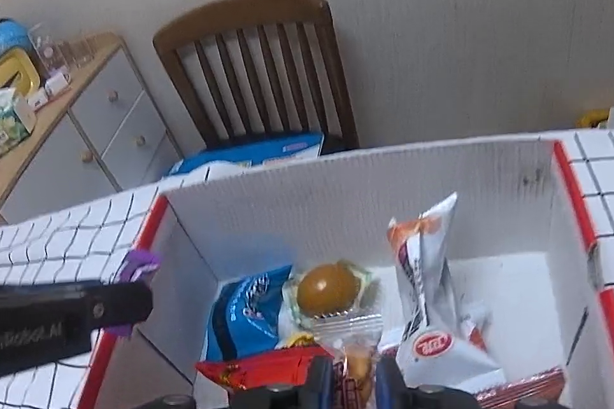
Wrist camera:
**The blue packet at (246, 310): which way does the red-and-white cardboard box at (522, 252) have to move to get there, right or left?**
left

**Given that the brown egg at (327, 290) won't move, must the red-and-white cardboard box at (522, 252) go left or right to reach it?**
left

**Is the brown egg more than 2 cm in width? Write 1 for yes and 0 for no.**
1

